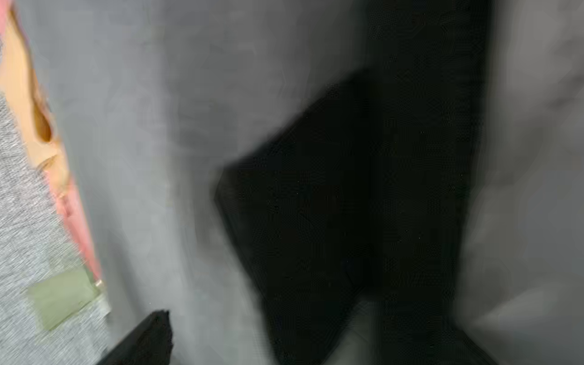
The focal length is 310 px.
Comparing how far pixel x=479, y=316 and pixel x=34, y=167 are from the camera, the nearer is pixel x=479, y=316.
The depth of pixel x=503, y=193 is 7 cm.
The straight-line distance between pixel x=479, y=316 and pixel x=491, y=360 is 1 cm.
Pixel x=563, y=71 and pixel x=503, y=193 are 3 cm apart.
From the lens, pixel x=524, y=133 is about 6 cm away.
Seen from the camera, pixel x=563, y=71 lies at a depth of 6 cm.
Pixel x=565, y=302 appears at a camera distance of 7 cm.
